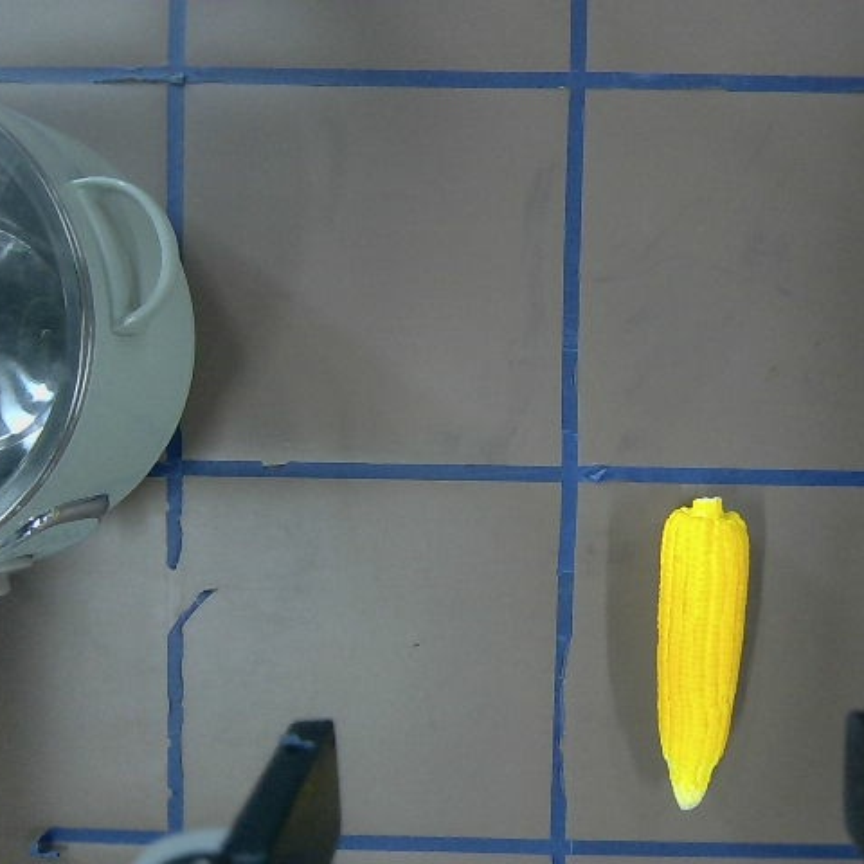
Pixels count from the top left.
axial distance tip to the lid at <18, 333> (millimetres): 309
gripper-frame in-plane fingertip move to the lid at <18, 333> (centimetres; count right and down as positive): [-30, -8]
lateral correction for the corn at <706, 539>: right
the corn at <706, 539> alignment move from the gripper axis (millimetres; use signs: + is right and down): [88, 34]
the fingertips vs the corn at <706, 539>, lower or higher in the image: lower
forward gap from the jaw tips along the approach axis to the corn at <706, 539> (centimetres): 31
